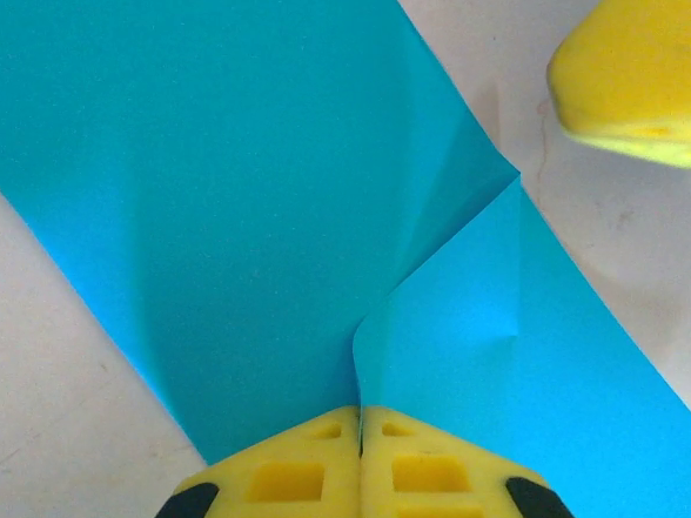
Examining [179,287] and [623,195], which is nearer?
[179,287]

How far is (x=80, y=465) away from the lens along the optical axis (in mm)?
80

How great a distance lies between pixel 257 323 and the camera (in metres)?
0.094

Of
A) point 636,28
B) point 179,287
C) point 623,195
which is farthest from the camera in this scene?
point 623,195

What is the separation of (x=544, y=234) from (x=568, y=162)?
0.025m

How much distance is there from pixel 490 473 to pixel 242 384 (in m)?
0.049

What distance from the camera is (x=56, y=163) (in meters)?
0.086

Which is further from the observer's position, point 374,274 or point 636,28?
point 374,274

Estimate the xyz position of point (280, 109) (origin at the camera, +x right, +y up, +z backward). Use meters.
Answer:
(-0.015, 0.033, -0.103)

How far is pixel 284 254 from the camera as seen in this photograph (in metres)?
0.098

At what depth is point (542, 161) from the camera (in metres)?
0.127

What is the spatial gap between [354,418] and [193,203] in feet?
0.172

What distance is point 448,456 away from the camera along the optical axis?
70mm

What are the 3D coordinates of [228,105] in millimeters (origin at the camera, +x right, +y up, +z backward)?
(-25, 33, -100)

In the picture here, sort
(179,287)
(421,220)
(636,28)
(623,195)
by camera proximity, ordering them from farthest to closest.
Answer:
(623,195) → (421,220) → (179,287) → (636,28)

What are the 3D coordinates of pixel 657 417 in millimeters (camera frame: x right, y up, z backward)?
(86, -44, -124)

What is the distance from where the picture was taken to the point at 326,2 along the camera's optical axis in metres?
0.112

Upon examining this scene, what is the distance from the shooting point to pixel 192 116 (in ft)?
0.316

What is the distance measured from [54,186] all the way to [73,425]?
0.142ft

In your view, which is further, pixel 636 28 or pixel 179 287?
pixel 179 287

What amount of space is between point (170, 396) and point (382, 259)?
52 millimetres

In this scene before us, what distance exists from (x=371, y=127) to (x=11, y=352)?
0.279ft

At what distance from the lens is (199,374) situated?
0.089 metres
